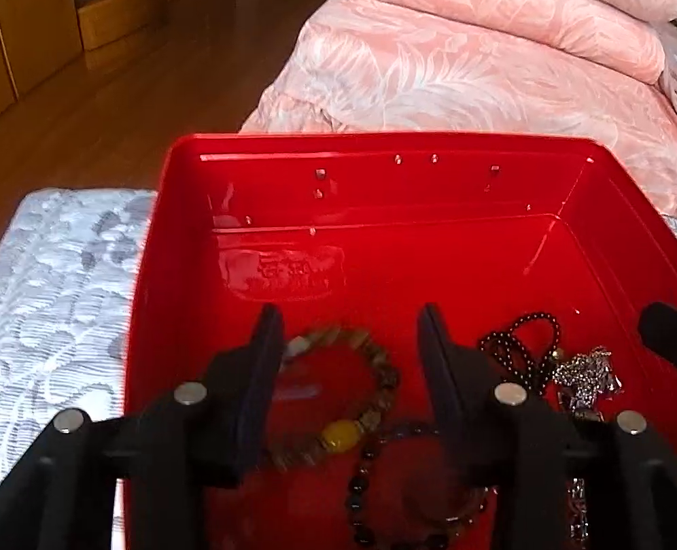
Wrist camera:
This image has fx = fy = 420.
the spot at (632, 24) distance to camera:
54.1 cm
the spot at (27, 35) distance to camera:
94.7 cm
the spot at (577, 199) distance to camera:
23.9 cm
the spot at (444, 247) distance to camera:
23.8 cm
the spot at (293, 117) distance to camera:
60.4 cm
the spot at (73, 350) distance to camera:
17.8 cm
